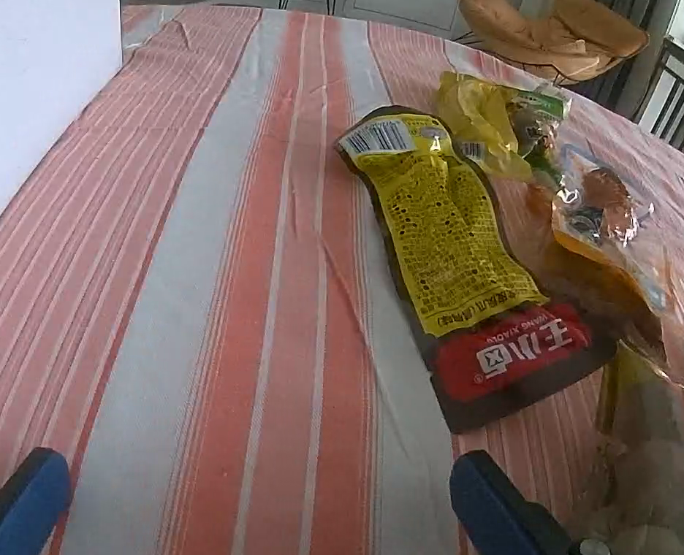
<question>What's the front-to-back distance from the surface at x=412, y=360 to the surface at x=166, y=112, relative to the camera?</question>
<answer>Approx. 85 mm.</answer>
<question>What's the front-to-back distance from the surface at x=568, y=446 to the surface at x=349, y=214, relative to the camera?</question>
<answer>Approx. 58 mm.</answer>
<question>What's the front-to-back distance from the surface at x=53, y=480 to the surface at x=470, y=242, relative to the camera?</question>
<answer>Approx. 91 mm.</answer>
